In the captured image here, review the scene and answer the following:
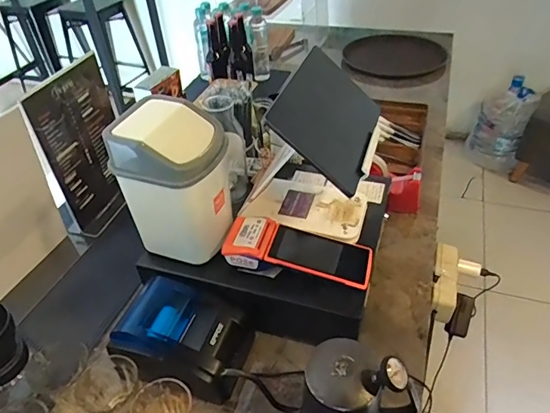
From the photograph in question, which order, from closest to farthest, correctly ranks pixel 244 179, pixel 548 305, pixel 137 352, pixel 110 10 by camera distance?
pixel 137 352 → pixel 244 179 → pixel 548 305 → pixel 110 10

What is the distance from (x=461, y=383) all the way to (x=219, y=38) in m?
1.40

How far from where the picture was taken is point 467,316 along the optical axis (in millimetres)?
778

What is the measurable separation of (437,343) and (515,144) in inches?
71.48

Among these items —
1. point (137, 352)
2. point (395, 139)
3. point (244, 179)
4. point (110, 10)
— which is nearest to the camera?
point (137, 352)

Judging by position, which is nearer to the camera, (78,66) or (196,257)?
(196,257)

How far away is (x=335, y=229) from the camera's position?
0.70 m

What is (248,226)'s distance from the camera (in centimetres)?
67.5

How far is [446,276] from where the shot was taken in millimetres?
797

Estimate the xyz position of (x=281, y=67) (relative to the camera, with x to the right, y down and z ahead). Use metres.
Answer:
(0.022, -0.471, 1.493)

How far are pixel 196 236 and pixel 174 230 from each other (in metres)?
0.03

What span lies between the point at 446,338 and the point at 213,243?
45.8 cm

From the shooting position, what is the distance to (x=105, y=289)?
30.82 inches

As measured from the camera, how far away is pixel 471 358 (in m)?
1.53

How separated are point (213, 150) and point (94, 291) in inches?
14.70

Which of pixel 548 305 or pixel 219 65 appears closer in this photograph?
pixel 219 65

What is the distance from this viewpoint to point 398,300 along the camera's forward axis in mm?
741

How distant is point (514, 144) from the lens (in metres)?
2.25

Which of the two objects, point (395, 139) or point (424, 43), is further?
point (424, 43)

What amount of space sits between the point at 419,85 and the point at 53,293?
1038mm

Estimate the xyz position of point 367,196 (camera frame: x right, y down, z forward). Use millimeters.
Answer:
(165, -18, 784)

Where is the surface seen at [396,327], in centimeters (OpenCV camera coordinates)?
(19.7, 19.7, 71.5)

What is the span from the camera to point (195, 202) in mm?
628
